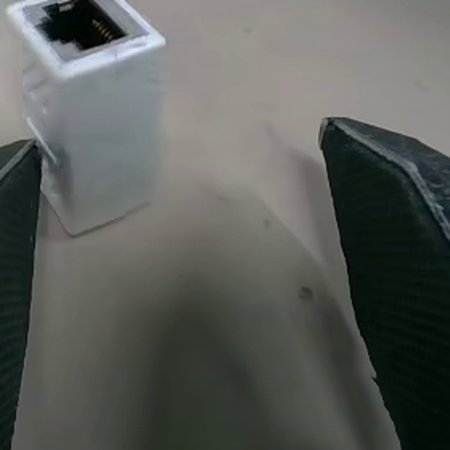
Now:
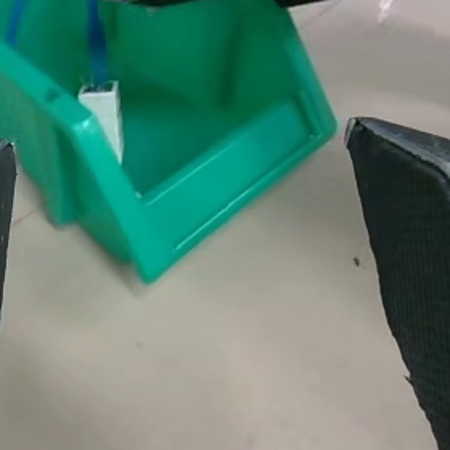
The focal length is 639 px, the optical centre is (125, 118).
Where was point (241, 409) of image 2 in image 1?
out of view
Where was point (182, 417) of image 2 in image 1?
out of view
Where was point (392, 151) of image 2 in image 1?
on the gripper
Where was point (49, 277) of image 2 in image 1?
out of view
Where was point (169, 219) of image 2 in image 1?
out of view
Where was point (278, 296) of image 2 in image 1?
out of view
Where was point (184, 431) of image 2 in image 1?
out of view
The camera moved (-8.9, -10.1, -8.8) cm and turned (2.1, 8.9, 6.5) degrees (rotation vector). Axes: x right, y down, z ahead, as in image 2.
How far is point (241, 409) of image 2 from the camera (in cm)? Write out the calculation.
Same point in image 1: out of view, so can't triangulate
Estimated depth: about 21.6 cm
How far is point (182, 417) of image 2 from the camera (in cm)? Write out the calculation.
Same point in image 1: out of view, so can't triangulate
Estimated depth: about 21.4 cm
